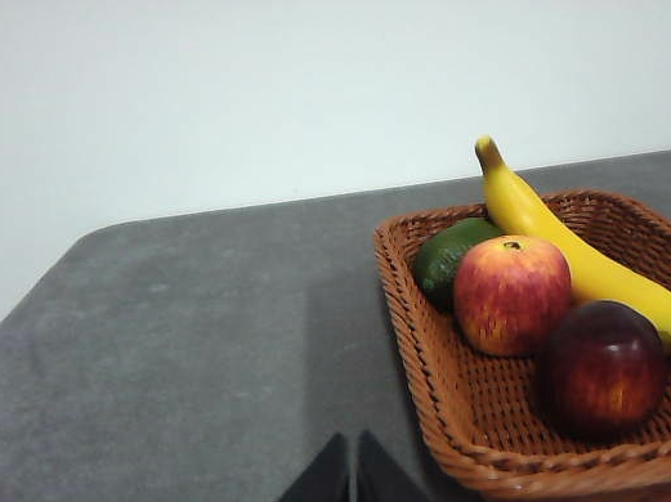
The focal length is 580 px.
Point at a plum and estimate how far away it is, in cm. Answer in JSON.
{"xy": [602, 364], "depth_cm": 26.8}
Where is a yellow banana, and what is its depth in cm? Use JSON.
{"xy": [576, 251], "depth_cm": 38.2}
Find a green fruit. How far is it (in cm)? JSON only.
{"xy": [447, 252], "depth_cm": 39.9}
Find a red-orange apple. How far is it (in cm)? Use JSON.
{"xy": [511, 294], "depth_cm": 32.9}
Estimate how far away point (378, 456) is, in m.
0.109
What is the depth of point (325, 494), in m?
0.094
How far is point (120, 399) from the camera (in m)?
0.390
